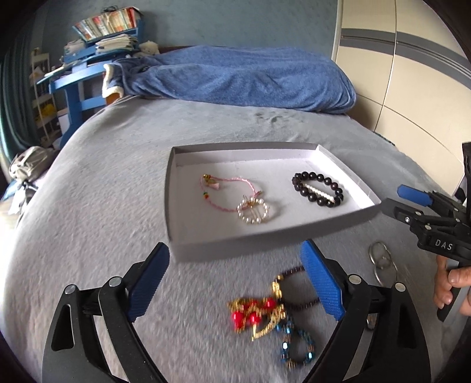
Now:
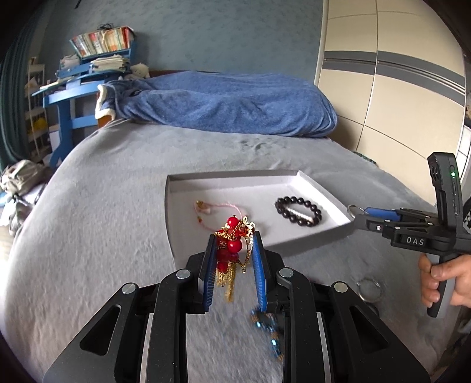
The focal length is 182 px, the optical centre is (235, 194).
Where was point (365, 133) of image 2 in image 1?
[384, 113]
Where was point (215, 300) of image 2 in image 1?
[217, 292]
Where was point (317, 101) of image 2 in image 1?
[336, 77]
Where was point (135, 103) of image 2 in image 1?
[143, 79]
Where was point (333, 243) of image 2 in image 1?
[355, 228]
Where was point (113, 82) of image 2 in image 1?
[120, 60]
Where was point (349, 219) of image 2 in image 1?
[373, 202]
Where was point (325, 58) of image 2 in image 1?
[342, 35]
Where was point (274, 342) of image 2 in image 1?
[285, 346]
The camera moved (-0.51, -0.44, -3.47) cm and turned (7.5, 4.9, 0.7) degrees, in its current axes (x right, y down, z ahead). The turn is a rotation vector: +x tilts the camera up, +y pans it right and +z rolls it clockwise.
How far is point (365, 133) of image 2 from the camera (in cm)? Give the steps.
Match in image 1: (384, 113)
Lens distortion: too large to triangulate
Estimated depth ≈ 121.4 cm
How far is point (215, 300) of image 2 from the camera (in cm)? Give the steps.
Match in image 1: (217, 292)
Lens distortion: too large to triangulate
Estimated depth ≈ 16.6 cm
